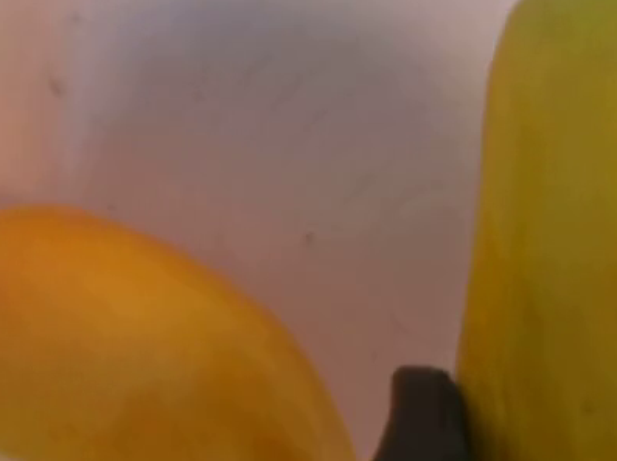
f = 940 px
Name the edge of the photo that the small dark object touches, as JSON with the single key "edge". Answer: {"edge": "bottom"}
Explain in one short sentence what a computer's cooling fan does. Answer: It moves air to carry heat away from the computer's components.
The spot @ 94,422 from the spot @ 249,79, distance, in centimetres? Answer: About 6.7 cm
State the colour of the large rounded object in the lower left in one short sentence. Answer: The rounded object in the lower left is orange.
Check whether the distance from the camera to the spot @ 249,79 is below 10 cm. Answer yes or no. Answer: No
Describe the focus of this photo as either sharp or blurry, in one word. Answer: Blurry
